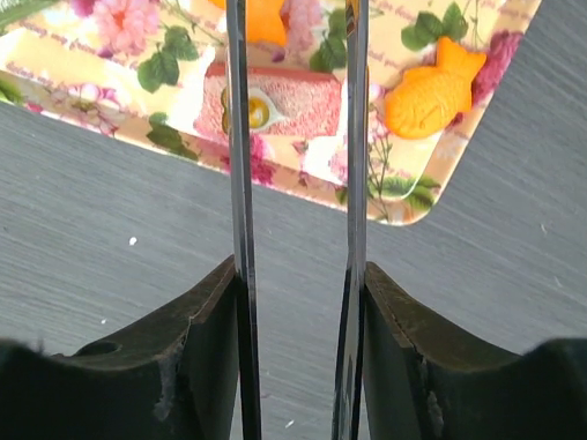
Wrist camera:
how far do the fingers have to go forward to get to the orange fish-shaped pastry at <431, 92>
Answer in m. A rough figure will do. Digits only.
0.12
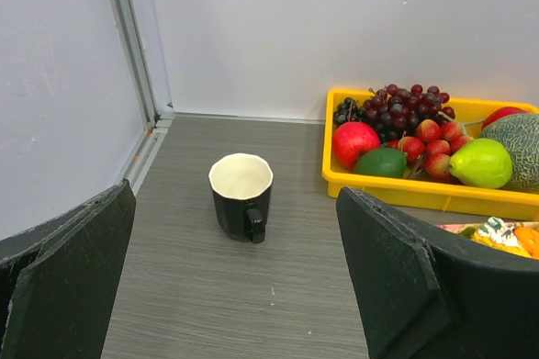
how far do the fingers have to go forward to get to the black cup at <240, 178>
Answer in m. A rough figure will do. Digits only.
0.22
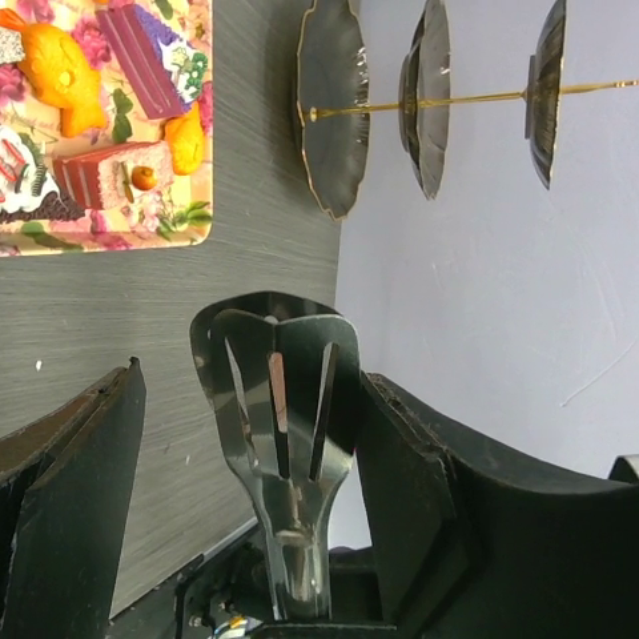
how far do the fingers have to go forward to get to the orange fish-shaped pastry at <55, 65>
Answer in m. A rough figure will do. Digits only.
0.19
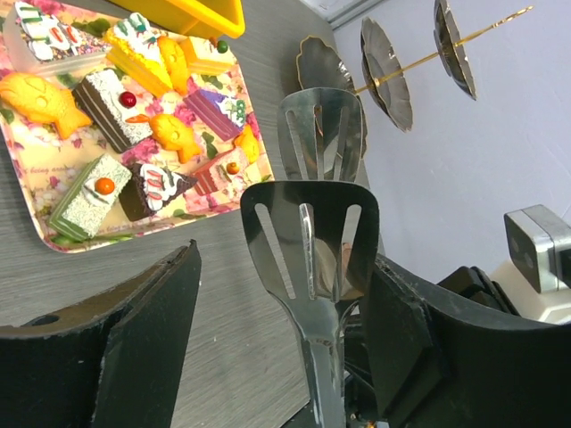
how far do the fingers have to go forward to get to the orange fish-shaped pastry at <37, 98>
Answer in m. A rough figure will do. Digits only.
0.16
